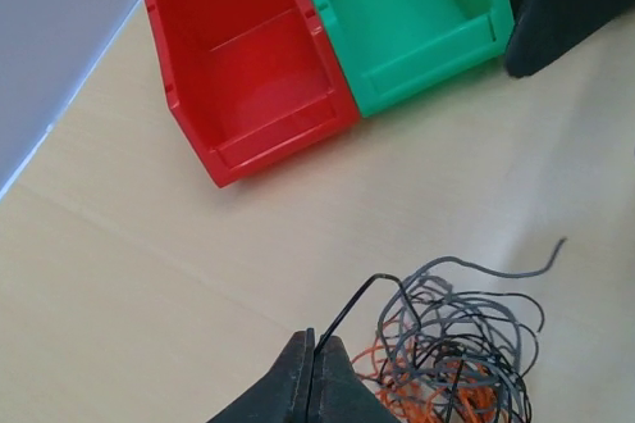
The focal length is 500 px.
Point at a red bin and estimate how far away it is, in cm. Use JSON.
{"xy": [255, 87], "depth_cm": 43.1}
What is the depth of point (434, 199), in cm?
35.5
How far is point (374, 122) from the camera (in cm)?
38.9
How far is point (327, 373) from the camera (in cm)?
10.9
